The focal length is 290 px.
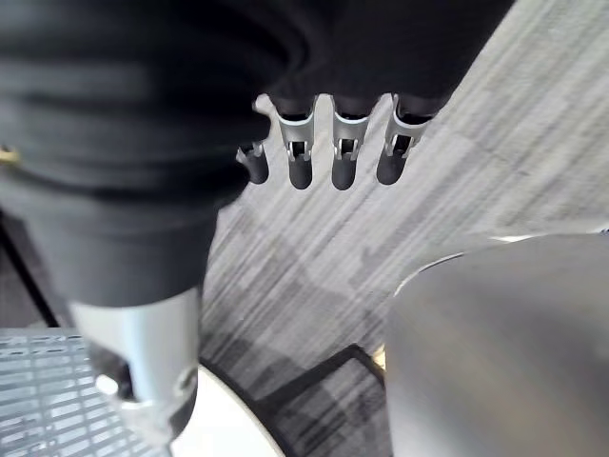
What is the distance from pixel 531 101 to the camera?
1.803ft

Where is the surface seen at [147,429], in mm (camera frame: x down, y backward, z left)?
(62, -93, 49)

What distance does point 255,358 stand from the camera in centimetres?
84.5

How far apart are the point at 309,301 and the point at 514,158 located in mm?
546

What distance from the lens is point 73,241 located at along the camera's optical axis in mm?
54

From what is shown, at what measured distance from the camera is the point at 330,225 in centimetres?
72.9

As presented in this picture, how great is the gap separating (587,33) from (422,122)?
0.71 metres

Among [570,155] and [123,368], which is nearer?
[123,368]

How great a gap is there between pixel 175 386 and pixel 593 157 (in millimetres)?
746

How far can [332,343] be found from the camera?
29.17 inches

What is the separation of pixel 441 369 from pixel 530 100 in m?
0.64

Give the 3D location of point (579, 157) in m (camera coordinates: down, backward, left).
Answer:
(-0.151, -0.524, -0.522)

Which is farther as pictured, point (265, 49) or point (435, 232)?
point (435, 232)

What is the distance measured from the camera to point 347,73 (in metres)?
0.07

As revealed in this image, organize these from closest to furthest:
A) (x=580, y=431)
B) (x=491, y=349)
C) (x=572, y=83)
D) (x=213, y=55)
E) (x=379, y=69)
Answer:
(x=213, y=55)
(x=379, y=69)
(x=580, y=431)
(x=491, y=349)
(x=572, y=83)

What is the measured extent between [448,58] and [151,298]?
3.40 inches

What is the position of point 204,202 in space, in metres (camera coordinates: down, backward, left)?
(-0.008, -0.058, 0.019)

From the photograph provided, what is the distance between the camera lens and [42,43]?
0.04m

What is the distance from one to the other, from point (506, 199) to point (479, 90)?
0.744ft

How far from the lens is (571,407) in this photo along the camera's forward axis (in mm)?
110

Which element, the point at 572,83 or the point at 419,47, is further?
the point at 572,83

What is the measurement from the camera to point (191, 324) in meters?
0.08

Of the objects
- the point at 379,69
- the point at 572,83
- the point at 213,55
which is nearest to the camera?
the point at 213,55
